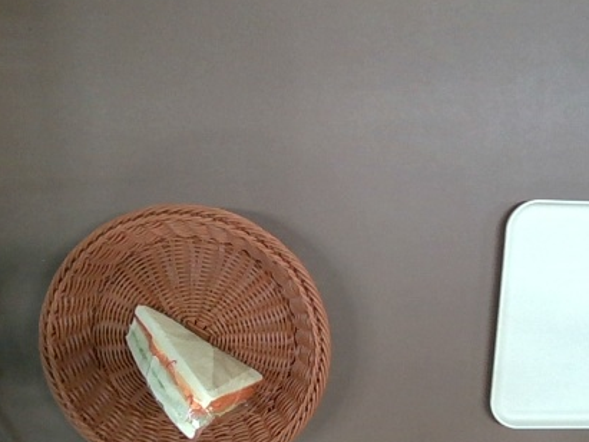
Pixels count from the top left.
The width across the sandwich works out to 0.078 m.
